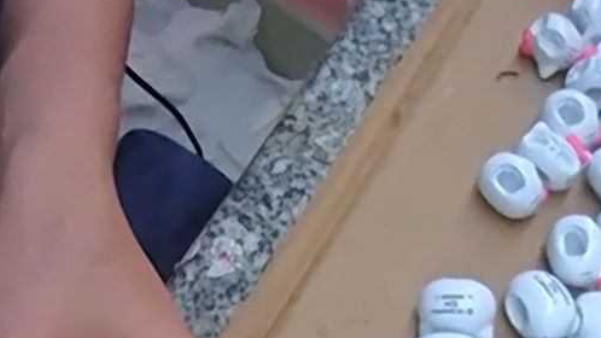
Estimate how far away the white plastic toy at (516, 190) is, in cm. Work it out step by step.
Endpoints: (486, 160), (536, 209)
True size: about 2.7 cm
Apparent size = sqrt((536 - 486)^2 + (209 - 160)^2) = 70 px
Focal length: about 760 px
Distance = focal length * true size / apparent size = 760 * 2.7 / 70 = 29.3 cm
